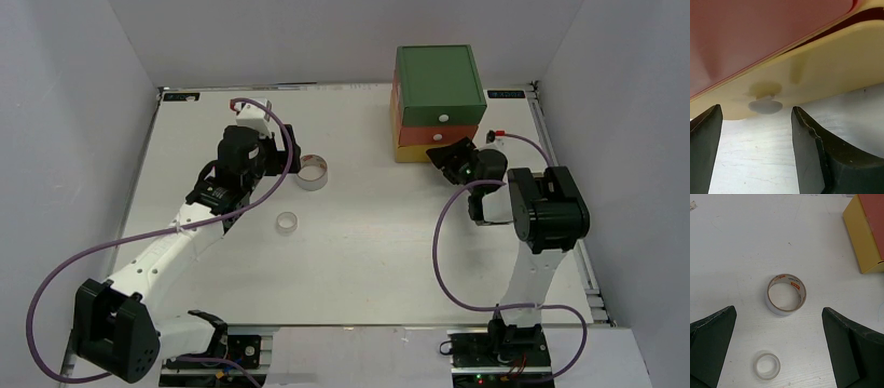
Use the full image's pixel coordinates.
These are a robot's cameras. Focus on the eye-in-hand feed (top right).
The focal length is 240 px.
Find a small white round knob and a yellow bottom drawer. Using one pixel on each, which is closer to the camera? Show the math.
Small white round knob: pixel (765, 105), depth: about 14.7 cm
Yellow bottom drawer: pixel (864, 52), depth: about 8.6 cm
Compare the depths: 8.6 < 14.7
Closer: yellow bottom drawer
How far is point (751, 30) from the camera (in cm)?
7.0
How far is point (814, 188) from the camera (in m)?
0.084
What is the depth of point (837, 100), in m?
0.156
